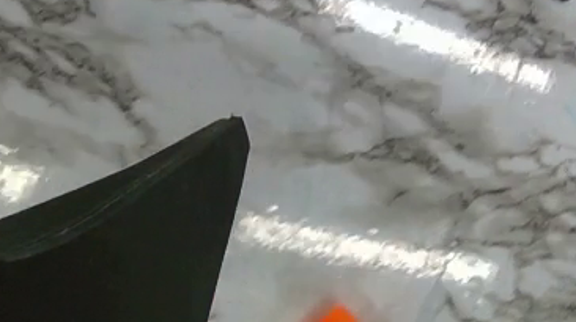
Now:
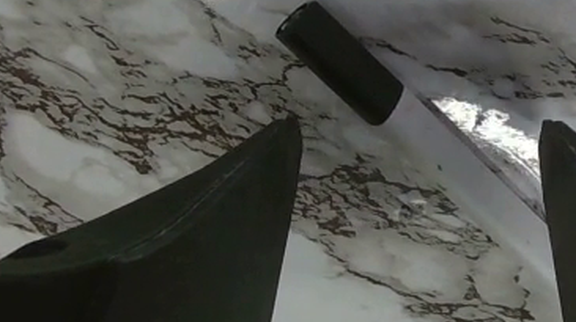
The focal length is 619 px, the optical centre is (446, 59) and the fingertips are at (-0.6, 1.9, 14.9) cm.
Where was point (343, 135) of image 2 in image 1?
out of view
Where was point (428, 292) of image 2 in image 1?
[475, 11]
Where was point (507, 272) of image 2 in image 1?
out of view
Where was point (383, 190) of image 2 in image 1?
out of view
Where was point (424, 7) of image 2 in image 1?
out of view
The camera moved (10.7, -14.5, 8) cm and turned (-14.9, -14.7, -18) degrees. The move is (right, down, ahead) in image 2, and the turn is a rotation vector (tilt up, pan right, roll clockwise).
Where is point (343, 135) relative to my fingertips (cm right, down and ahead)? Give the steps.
Same point in image 1: out of view, so can't triangulate
Depth by eye ≈ 15.5 cm
Right of the camera = (x - centre x) × depth / focal length = (343 - 446) × 15.5 / 619 = -2.6 cm
Down from the camera = (y - centre y) × depth / focal length = (135 - 59) × 15.5 / 619 = 1.9 cm
From the fingertips = (right, down, depth) - fingertips = (-2.6, 1.9, 15.5) - (-0.6, 1.9, 14.9) = (-2.0, 0.0, 0.6) cm
Between the fingers? yes
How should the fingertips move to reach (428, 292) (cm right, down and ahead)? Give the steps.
Same point in image 1: (475, 11)
Lens distortion: small
Corrected for the turn = (475, 11) rotated by (14.9, 14.7, 18) degrees = (687, -124)
Shift in y = -124 - 292 = -416 px
Pixels from centre = -124 - 59 = -183 px
Depth = (focal length × move down - pixels from centre × move ahead) / shift = (619 × (-14.5) - (-183) × 8) / (-416) = (-8975.5 - (-1464)) / (-416) = -7511.5 / (-416) = 18.1 cm
Right of the camera = (x - centre x) × depth / focal length = (428 - 446) × 18.1 / 619 = -0.5 cm
Down from the camera = (y - centre y) × depth / focal length = (292 - 59) × 18.1 / 619 = 6.8 cm
From the fingertips = (right, down, depth) - fingertips = (-0.5, 6.8, 18.1) - (-0.6, 1.9, 14.9) = (0.1, 4.9, 3.2) cm
Between the fingers? no
